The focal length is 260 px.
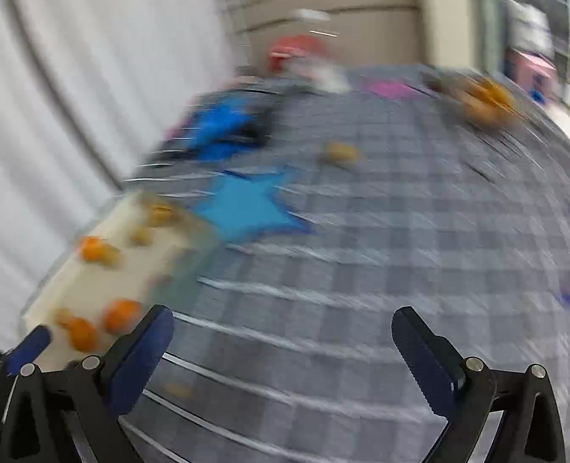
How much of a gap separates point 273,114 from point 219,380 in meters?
0.33

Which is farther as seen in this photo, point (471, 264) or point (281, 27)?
point (281, 27)

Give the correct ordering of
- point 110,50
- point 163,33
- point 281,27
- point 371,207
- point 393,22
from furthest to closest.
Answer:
point 281,27
point 393,22
point 163,33
point 110,50
point 371,207

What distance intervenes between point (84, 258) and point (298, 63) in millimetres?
1219

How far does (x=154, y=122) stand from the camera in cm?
81.3

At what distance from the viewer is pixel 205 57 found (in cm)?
112.0

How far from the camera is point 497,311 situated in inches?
5.26

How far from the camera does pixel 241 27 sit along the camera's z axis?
3.847ft

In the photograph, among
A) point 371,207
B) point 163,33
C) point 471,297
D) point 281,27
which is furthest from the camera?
point 281,27

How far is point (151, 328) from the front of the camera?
87 millimetres

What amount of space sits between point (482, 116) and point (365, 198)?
0.22 metres

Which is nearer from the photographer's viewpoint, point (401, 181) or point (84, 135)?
point (401, 181)

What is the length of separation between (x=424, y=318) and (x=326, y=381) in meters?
0.08

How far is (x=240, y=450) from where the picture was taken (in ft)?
0.41

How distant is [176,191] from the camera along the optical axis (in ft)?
1.10

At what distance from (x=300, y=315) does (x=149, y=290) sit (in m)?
0.15

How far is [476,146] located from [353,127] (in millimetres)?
165

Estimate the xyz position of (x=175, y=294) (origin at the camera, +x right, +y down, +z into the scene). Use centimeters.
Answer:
(-9.8, 5.6, 21.6)

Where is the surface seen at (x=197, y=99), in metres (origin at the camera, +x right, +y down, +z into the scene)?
(-0.237, -0.359, 0.617)

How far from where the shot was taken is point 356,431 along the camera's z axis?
118 millimetres

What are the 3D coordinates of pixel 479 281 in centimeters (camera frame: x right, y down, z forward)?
(14.5, 3.7, 15.3)

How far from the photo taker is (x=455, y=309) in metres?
0.15

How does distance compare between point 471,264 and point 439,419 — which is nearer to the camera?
point 439,419
